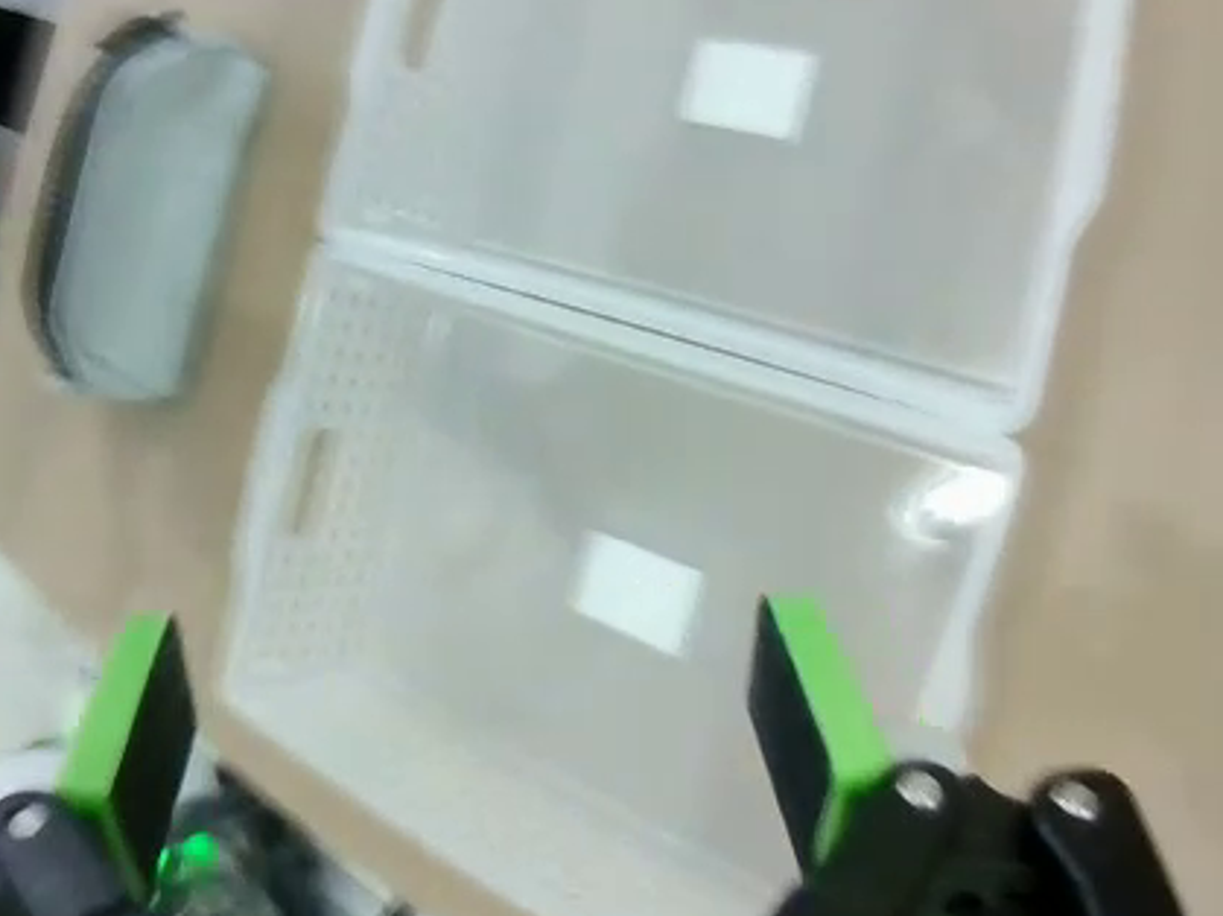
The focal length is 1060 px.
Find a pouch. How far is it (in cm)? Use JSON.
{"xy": [138, 246], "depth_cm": 58.4}
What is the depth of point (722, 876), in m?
0.373
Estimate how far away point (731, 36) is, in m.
0.416
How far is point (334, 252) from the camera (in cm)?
44.2
